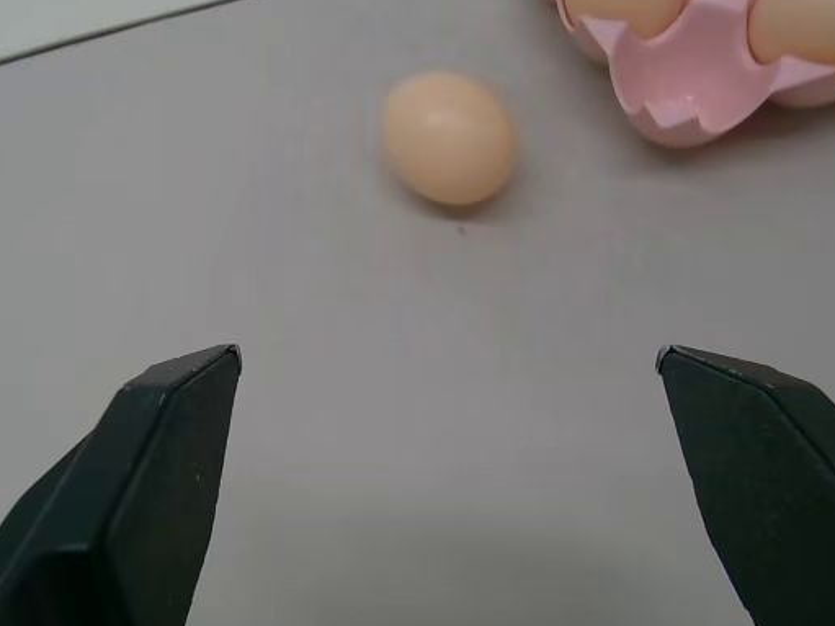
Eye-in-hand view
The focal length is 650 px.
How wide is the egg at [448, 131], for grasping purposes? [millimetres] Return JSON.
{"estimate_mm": 42}
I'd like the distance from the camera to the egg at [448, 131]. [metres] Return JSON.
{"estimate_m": 0.191}
